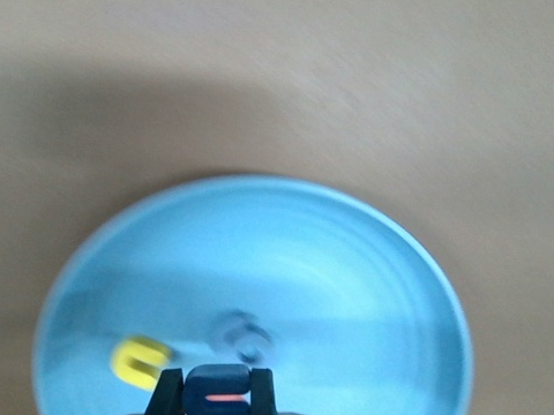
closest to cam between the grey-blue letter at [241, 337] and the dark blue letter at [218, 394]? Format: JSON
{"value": "dark blue letter"}
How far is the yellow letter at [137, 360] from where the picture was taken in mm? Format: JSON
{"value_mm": 209}
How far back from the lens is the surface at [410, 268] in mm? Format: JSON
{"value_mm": 204}
